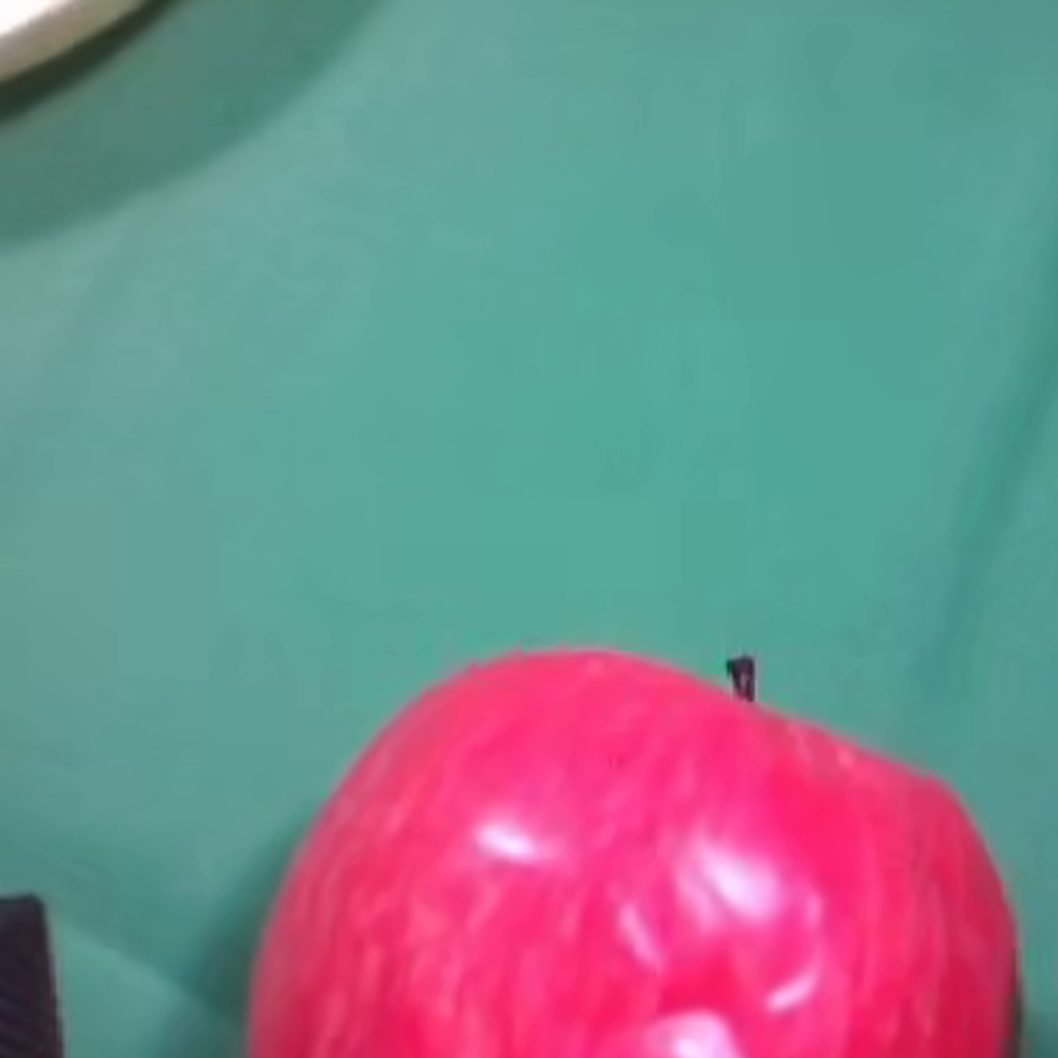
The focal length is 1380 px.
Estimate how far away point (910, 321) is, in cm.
19.9
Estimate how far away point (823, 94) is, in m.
0.207
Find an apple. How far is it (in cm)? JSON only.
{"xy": [632, 1014], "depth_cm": 10.7}
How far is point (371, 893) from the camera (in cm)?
11.7
